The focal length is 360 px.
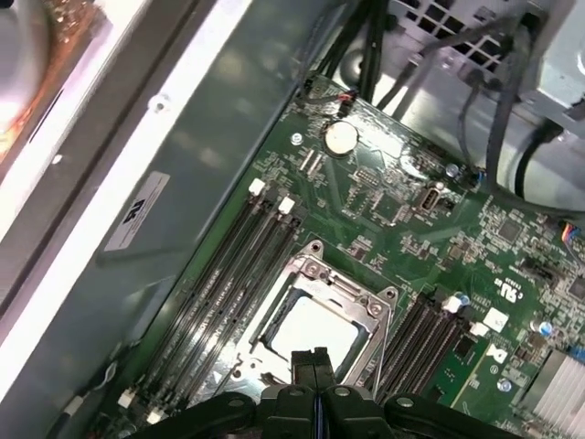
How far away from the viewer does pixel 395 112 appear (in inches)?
9.68

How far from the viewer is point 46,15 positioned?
236 millimetres

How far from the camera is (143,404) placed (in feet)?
0.700

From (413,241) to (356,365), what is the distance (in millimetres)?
85

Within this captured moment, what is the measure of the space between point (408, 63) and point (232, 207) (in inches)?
6.05

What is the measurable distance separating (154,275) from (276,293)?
2.98 inches

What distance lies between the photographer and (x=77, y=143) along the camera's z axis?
79mm

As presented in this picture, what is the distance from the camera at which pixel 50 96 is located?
25.1cm

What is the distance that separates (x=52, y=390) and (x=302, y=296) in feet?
0.433

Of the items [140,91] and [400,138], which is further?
[400,138]

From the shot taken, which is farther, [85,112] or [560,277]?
[560,277]

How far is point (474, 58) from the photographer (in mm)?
234

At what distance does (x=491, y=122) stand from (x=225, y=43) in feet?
0.734

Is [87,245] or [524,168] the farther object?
[524,168]

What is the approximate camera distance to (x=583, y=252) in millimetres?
230

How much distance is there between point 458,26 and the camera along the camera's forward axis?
0.218m

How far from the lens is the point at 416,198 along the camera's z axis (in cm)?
23.0

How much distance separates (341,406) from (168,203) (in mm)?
96

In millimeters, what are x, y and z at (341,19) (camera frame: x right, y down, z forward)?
(34, -136, 241)

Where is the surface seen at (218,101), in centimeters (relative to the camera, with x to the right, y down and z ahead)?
(-2.6, -4.4, 13.0)

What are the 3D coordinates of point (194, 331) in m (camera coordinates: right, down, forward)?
(-0.060, 0.068, 0.227)
